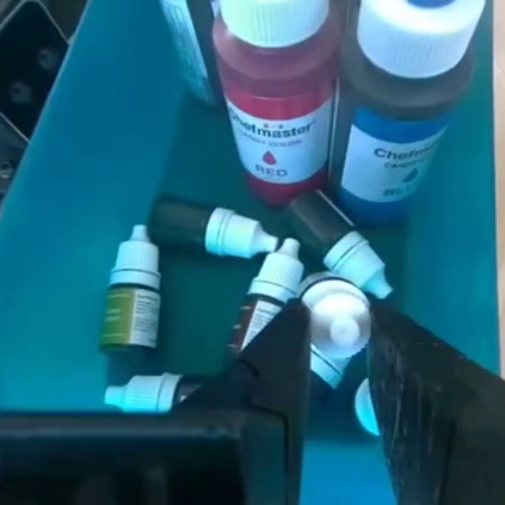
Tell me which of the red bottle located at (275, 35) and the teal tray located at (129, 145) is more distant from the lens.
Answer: The teal tray lies farther out.
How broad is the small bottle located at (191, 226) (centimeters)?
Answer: Somewhere near 1.7 cm.
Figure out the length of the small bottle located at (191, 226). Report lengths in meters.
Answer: I make the small bottle located at (191, 226) about 0.051 m.
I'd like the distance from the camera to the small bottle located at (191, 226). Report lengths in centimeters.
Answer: About 17.4 cm from the camera.
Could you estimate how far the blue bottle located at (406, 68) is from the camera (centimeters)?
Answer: The blue bottle located at (406, 68) sits about 10.9 cm away.
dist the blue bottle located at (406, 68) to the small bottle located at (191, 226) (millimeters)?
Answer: Around 99 mm, point to point.
